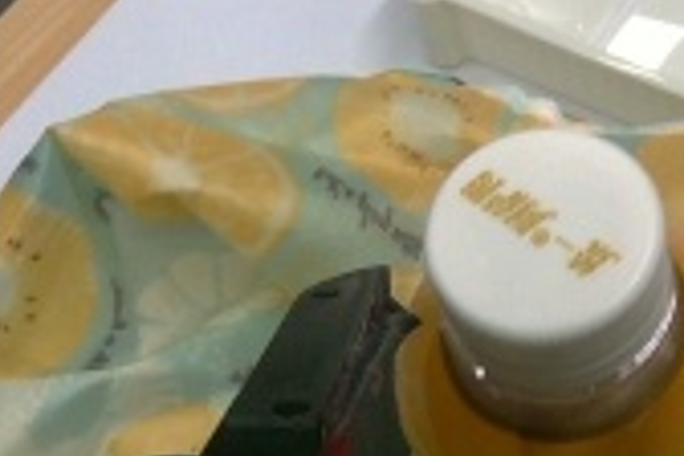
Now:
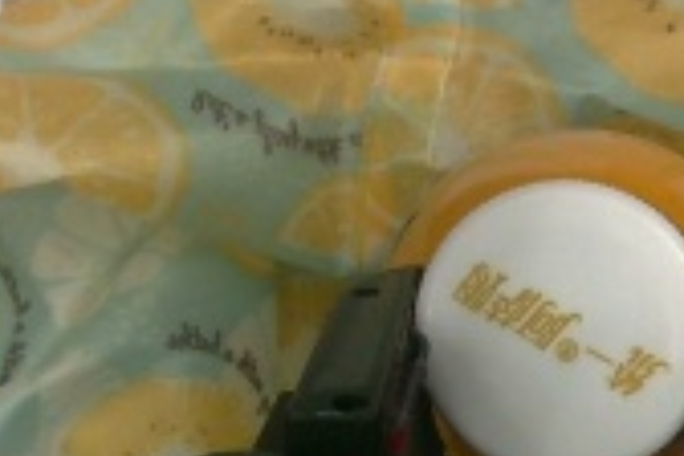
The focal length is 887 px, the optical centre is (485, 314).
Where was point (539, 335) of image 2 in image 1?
moved
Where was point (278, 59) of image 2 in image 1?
[391, 163]
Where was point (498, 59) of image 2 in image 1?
hidden
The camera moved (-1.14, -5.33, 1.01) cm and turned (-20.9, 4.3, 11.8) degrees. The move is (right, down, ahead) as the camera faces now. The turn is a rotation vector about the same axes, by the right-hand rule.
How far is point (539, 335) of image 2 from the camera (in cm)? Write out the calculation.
In image 1: it moved, so can't triangulate
Estimated depth ≈ 9.4 cm
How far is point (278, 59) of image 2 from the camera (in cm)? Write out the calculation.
In image 1: (391, 163)
Lens distortion: small
Without the rotation = (391, 163) rotated by (20.9, -4.3, -11.8) degrees = (234, -177)
Disparity in y = -177 - 59 = -236 px
Pixels from centre = -177 - 314 = -491 px
Depth = (focal length · move down - pixels from centre · move ahead) / disparity = (887 · (-5.33) - (-491) · 1.01) / (-236) = (-4727.71 - (-495.91)) / (-236) = -4231.8 / (-236) = 17.9 cm
